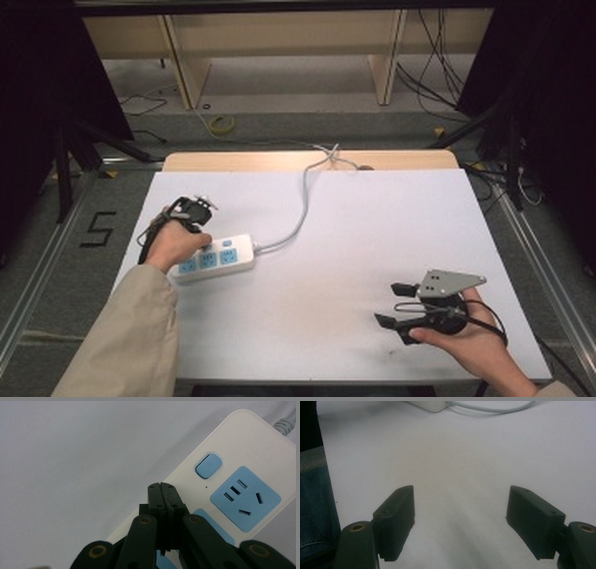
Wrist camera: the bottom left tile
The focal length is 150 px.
Input: How wide is the blue socket at <245, 497> where the fingers would close on it, in mm? Answer in a sentence.
Output: The width of the blue socket at <245, 497> is 34 millimeters.
Input: What does the blue switch at <209, 465> measure across, in mm? Answer in a sentence.
Output: To grasp the blue switch at <209, 465>, the gripper must open about 12 millimeters.
Input: What distance is the blue socket at <245, 497> from the camera at, in mm? Answer in a sentence.
Output: From the lens, the blue socket at <245, 497> is about 104 millimeters away.
Input: Guess how far the blue switch at <209, 465> is from the lens. Use mm. Answer in a sentence.
Output: The range from the camera to the blue switch at <209, 465> is 108 millimeters.
Input: The blue switch at <209, 465>, length end to end, in mm? Answer in a sentence.
Output: Judging from the image, the blue switch at <209, 465> is about 19 millimeters long.
Input: Estimate how far the blue switch at <209, 465> lies from the blue socket at <245, 497> in the physical scene. Use mm. Answer in a sentence.
Output: The vector from the blue socket at <245, 497> to the blue switch at <209, 465> has a length of 33 millimeters.
